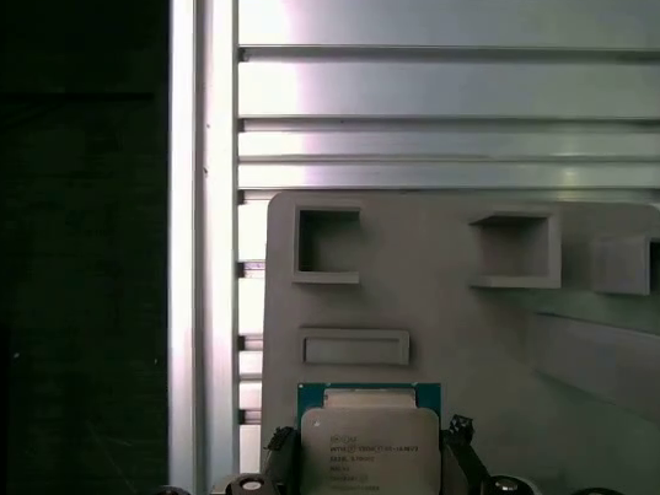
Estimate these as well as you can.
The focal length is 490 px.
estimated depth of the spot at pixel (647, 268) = 22cm
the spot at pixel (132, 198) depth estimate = 111cm
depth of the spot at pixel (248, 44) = 27cm
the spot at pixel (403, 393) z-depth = 16cm
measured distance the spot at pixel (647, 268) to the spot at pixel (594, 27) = 15cm
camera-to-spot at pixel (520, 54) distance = 27cm
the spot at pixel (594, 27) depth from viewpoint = 27cm
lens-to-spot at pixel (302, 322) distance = 26cm
